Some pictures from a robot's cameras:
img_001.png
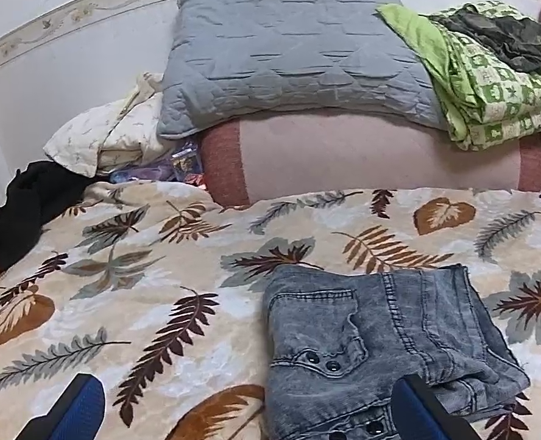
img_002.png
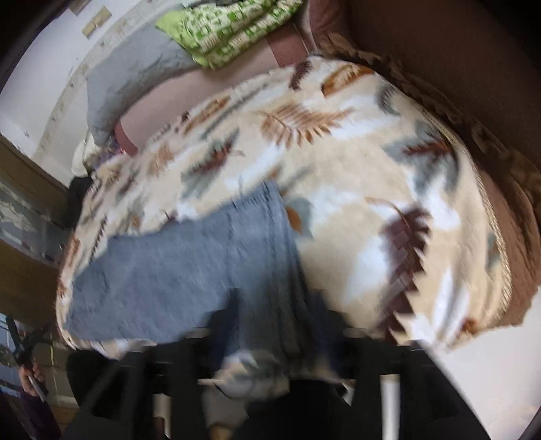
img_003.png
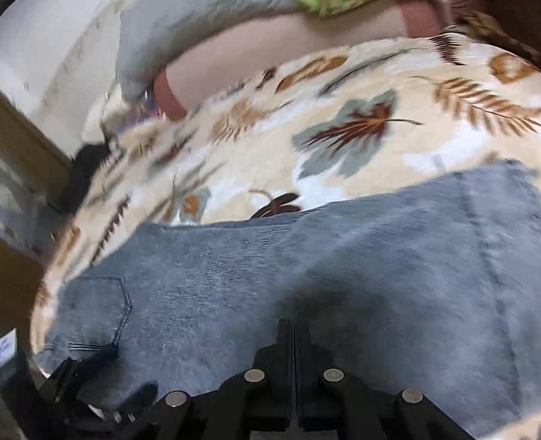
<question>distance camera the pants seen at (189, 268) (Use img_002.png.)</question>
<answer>about 25.4 cm</answer>
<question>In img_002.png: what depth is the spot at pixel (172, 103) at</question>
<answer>about 54.7 cm</answer>
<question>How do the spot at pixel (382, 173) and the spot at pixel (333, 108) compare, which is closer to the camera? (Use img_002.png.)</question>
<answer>the spot at pixel (382, 173)</answer>
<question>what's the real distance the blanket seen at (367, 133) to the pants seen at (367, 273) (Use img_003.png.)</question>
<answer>about 17.3 cm</answer>
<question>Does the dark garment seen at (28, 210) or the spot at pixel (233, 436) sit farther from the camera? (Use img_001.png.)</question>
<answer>the dark garment seen at (28, 210)</answer>
